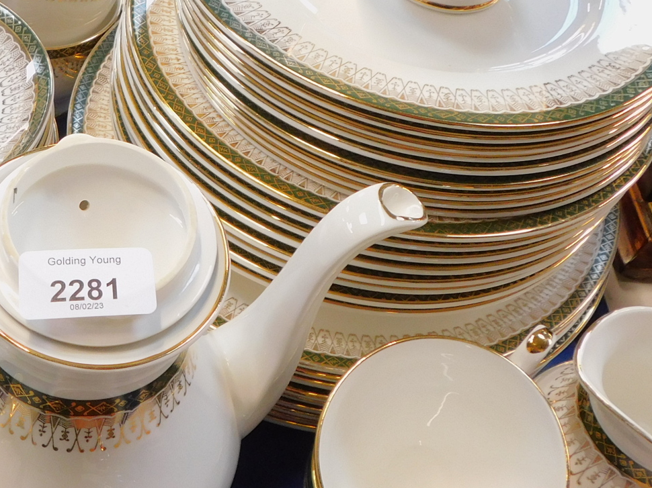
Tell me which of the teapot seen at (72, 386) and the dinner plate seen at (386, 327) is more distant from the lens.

dinner plate

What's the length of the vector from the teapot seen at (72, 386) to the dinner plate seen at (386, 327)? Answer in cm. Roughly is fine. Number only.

17

